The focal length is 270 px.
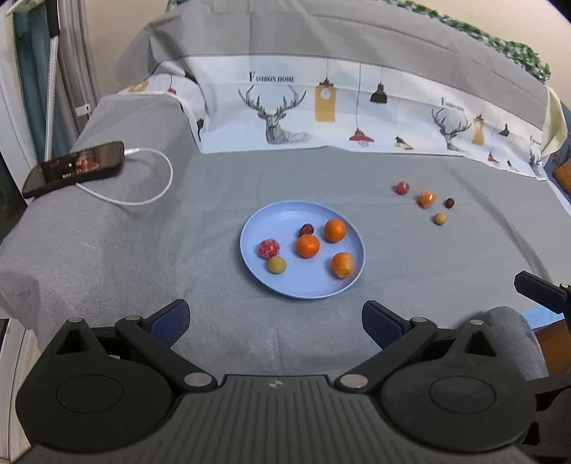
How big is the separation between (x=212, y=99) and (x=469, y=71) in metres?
0.848

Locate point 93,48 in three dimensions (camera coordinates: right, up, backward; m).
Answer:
(-0.697, 0.715, -0.616)

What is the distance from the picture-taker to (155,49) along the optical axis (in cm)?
54.9

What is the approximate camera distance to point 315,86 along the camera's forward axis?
652 mm

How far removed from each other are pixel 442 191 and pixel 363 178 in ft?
0.735

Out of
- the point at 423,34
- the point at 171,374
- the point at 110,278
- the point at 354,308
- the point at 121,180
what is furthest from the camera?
the point at 423,34

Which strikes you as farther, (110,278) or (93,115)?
(93,115)

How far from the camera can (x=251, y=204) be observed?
1.625 ft

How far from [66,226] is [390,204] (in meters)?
0.566

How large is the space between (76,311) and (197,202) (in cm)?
32.1

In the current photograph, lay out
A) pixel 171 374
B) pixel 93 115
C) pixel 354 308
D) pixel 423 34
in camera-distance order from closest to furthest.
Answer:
pixel 171 374 < pixel 354 308 < pixel 93 115 < pixel 423 34

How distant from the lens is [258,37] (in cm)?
55.9

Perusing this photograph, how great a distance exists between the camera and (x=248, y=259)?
1.309 feet

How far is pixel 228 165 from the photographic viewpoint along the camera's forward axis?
57.8 centimetres

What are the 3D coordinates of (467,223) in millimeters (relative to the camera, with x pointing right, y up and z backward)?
(445, 33, -507)

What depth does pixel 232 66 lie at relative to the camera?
0.588 m

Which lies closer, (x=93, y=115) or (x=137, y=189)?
(x=137, y=189)

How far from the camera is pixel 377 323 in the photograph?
0.388ft

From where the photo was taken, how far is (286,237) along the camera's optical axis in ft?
1.441

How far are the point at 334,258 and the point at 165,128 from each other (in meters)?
0.371

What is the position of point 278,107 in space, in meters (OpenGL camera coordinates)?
(0.001, 0.363, -0.675)

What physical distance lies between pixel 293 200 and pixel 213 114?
0.359 meters

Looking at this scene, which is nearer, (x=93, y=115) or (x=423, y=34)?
(x=93, y=115)
